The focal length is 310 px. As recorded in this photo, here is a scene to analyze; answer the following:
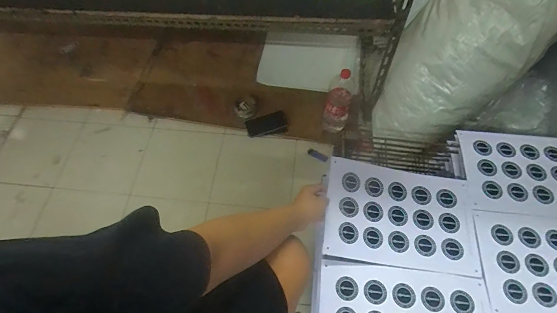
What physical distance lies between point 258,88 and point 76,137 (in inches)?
31.41

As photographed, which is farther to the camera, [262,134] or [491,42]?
[262,134]

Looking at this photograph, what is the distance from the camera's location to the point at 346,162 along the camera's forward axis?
2.291 ft

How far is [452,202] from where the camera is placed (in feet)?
2.29

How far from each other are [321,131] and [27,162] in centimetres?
118.4

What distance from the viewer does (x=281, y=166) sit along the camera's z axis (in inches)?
48.38

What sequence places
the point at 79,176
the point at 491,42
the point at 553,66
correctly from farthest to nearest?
the point at 79,176, the point at 553,66, the point at 491,42

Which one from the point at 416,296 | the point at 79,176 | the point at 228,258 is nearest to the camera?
the point at 228,258

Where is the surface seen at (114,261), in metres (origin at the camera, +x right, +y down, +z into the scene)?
(-0.158, 0.101, 0.297)

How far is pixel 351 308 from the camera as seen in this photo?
0.61 m

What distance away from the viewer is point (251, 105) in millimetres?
1260

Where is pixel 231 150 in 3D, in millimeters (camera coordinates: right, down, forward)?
(-191, -23, 1252)

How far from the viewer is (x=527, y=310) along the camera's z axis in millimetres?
598

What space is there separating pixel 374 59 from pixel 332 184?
89.7 cm

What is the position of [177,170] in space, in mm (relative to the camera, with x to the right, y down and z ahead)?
(-411, 56, 1258)

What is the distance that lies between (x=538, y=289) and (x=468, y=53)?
0.66 meters

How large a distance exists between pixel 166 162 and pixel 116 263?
1007 millimetres

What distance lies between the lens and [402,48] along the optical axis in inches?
43.29

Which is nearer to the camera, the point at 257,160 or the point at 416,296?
the point at 416,296

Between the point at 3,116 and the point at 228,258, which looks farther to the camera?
the point at 3,116

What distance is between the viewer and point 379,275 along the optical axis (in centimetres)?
63.0

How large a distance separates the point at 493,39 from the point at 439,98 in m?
0.21

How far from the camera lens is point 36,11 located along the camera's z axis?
0.94 metres
